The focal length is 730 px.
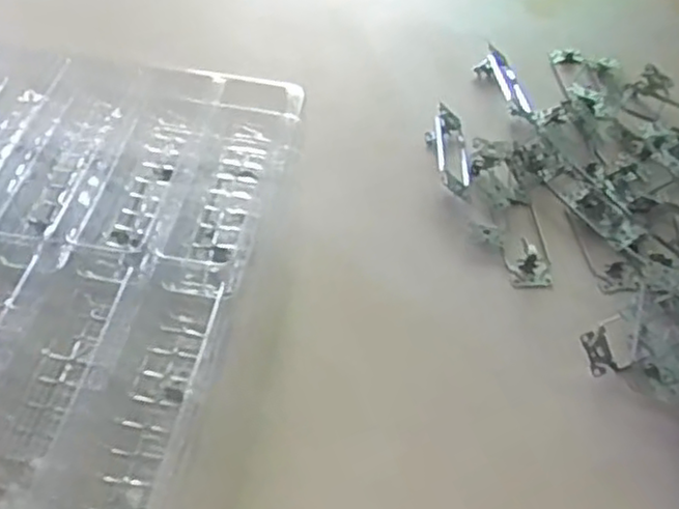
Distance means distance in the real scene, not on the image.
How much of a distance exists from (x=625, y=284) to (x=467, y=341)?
0.464 ft

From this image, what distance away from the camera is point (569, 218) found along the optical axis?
623mm

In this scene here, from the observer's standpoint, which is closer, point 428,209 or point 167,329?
point 167,329

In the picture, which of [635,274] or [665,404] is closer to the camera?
[665,404]

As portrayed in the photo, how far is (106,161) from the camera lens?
483 millimetres

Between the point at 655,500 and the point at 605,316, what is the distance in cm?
13.3

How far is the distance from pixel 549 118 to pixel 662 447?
1.095 feet

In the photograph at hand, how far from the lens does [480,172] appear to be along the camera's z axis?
0.64 metres

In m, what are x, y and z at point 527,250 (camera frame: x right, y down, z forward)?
(0.149, -0.003, 0.581)

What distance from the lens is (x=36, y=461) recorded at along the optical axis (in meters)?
0.36

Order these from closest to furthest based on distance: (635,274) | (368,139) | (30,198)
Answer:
(30,198) → (635,274) → (368,139)

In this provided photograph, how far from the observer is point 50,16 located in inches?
30.82

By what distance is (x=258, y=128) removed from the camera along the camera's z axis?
516 millimetres

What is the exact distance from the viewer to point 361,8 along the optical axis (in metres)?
0.81

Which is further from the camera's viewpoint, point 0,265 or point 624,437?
point 624,437

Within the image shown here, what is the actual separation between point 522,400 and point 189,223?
10.15 inches

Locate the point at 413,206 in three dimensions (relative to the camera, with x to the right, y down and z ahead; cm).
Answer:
(6.5, -4.2, 64.7)

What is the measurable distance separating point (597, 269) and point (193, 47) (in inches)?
18.62

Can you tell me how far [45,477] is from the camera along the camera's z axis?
35.6cm

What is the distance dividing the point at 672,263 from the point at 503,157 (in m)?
0.16

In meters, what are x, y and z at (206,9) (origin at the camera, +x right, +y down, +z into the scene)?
(-0.148, -0.273, 0.807)

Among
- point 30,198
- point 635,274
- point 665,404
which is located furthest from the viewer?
point 635,274

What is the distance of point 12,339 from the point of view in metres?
0.40
